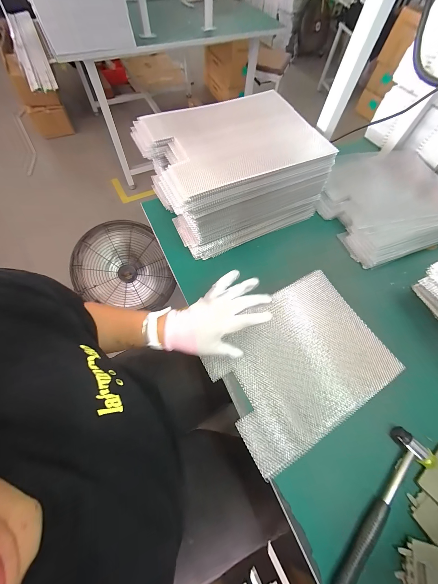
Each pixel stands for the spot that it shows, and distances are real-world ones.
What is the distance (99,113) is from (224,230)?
6.537 ft

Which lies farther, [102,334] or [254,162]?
[254,162]

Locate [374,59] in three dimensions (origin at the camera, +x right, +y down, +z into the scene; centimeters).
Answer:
(129.6, -194.0, 187.8)

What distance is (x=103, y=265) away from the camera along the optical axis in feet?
3.177

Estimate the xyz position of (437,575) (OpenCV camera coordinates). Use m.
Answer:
(0.294, 0.381, 0.302)

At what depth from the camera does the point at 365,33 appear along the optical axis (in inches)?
14.71

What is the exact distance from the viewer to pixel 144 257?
1.014 meters

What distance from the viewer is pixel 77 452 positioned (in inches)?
8.69

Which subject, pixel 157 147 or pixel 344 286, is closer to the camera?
pixel 157 147

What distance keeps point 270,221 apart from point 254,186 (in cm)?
13.3

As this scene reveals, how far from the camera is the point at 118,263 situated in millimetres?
993

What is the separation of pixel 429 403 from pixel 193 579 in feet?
1.775

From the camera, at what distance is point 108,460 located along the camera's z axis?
0.247 m

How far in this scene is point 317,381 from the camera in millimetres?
411

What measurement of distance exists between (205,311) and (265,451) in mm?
247

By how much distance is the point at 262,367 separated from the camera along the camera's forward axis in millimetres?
421

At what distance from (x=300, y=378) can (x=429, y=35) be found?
0.872m

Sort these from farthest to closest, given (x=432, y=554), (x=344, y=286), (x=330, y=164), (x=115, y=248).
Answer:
(x=115, y=248), (x=344, y=286), (x=330, y=164), (x=432, y=554)

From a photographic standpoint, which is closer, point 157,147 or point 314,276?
point 157,147

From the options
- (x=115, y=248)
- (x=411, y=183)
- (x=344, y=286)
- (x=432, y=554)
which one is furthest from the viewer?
(x=115, y=248)

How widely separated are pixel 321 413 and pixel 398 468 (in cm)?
13.4

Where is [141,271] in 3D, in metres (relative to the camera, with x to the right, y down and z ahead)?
(-0.352, -0.093, 1.026)

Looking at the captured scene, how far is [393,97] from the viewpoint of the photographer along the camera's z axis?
651 millimetres
